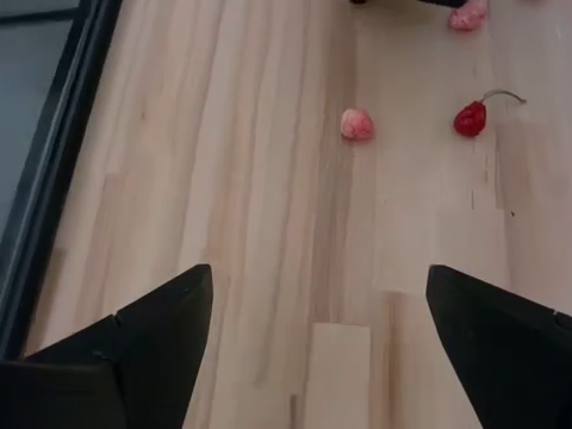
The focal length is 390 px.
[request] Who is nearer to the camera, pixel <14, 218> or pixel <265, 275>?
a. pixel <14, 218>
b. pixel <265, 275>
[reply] b. pixel <265, 275>
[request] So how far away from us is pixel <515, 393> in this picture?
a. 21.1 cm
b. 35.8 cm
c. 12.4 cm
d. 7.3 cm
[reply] d. 7.3 cm
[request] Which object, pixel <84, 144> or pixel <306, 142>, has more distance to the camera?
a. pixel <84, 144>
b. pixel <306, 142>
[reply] a. pixel <84, 144>
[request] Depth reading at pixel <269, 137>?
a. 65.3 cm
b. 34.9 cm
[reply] b. 34.9 cm
